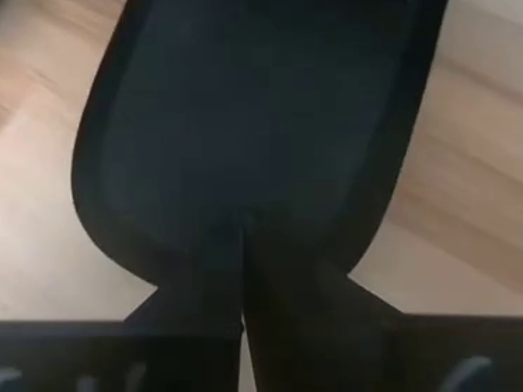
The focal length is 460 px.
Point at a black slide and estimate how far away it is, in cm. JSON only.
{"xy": [250, 114], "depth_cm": 12.1}
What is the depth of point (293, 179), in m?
0.11
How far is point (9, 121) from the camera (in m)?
0.14
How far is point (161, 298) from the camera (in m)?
0.06
